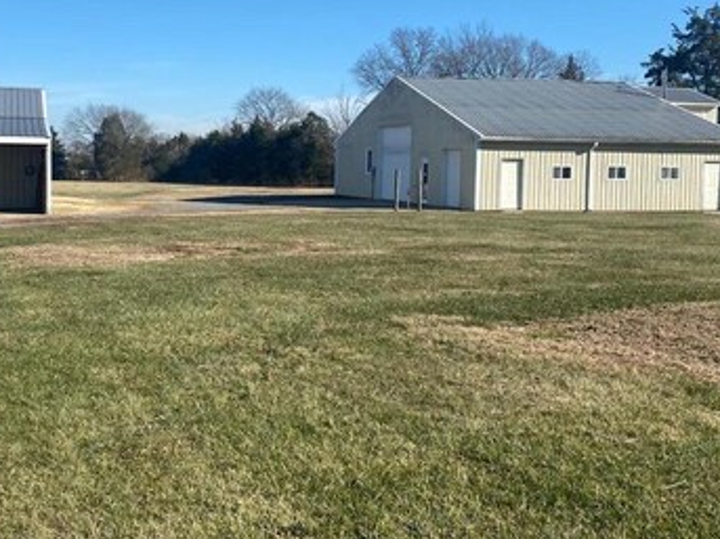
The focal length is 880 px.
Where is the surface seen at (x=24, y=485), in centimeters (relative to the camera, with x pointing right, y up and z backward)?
(-149, -96, -383)

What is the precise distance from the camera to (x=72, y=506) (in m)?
3.63

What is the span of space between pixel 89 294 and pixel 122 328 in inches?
80.4

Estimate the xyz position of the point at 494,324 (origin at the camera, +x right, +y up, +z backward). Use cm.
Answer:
(112, -46, -783)

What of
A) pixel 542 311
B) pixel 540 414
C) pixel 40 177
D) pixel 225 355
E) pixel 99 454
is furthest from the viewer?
pixel 40 177

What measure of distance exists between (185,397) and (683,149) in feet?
102

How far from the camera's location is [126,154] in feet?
191

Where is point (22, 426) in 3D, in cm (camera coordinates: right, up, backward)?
(-181, -85, -460)

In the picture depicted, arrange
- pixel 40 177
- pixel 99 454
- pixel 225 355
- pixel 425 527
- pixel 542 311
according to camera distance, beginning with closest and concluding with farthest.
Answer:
1. pixel 425 527
2. pixel 99 454
3. pixel 225 355
4. pixel 542 311
5. pixel 40 177

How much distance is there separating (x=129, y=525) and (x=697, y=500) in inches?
92.9

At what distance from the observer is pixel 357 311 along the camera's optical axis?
8373mm

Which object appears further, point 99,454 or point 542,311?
point 542,311

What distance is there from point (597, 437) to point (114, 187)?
45.5 metres

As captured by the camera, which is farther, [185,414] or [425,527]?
[185,414]

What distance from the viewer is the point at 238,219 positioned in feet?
74.1

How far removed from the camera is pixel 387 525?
3612 millimetres

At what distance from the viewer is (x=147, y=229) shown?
18522 millimetres

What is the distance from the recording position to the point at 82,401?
16.7 feet

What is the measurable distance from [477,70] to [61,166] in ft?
106

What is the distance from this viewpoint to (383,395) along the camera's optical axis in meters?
5.46

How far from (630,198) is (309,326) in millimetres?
27141

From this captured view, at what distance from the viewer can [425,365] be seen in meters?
6.21
